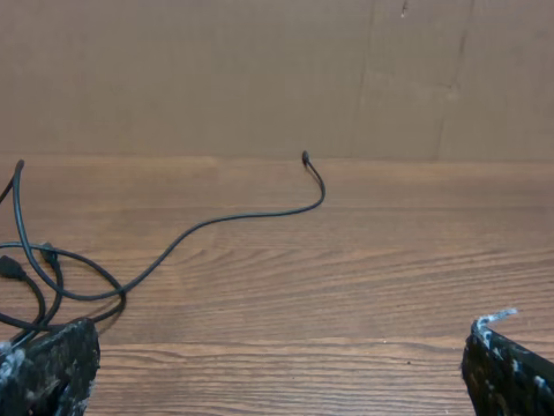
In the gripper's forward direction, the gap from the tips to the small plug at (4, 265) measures 8.8 in.
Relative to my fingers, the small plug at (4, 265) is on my left.
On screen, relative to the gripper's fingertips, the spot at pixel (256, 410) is lower.
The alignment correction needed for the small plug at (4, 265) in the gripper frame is 10.6 in left and 5.2 in down.
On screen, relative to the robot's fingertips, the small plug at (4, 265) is higher.
